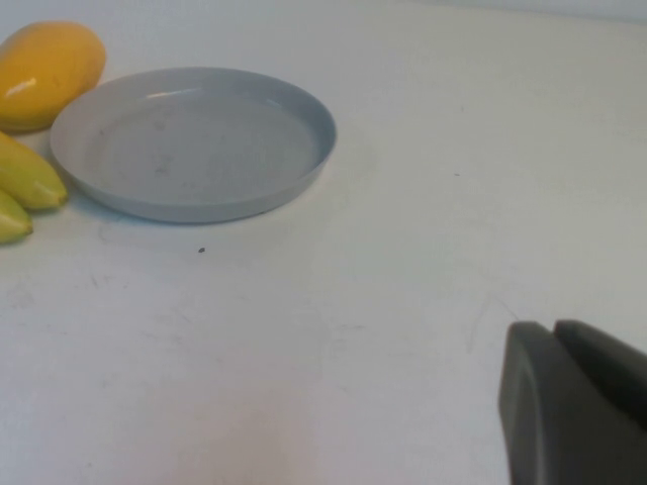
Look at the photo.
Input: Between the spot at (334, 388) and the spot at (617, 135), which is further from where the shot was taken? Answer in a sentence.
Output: It's the spot at (617, 135).
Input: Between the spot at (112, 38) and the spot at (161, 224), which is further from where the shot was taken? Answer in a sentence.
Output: It's the spot at (112, 38).
